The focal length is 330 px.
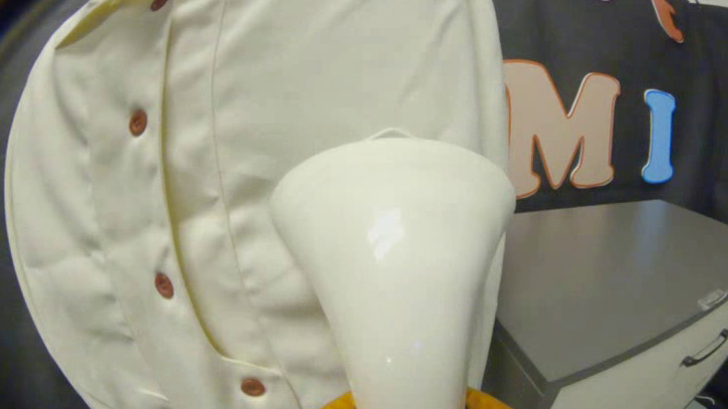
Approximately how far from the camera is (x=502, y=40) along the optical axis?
48.6cm

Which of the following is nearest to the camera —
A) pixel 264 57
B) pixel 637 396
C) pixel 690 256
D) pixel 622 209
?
pixel 264 57

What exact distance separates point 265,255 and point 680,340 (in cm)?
33.0

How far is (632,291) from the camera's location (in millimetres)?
205

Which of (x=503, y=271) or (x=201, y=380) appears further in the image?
(x=503, y=271)

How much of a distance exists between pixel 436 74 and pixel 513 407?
0.823 feet

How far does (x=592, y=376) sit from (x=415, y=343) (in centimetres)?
15.5

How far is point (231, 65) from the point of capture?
0.459 feet

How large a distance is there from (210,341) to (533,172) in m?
0.596

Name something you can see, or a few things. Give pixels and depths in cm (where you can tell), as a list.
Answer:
- grey cabinet (629, 282): 21.9 cm
- hanging shirt (232, 133): 14.6 cm
- garment steamer (396, 302)

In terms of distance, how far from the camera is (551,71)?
50.7 cm

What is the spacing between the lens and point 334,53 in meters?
0.142

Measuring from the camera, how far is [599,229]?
1.168 ft

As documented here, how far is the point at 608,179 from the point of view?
586 mm

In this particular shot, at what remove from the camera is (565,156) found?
0.558m

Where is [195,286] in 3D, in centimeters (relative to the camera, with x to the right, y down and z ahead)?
(-9.0, 4.4, 15.1)

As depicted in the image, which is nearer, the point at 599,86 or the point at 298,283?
the point at 298,283

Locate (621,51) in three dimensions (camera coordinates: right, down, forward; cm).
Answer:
(55.7, -45.7, 49.8)
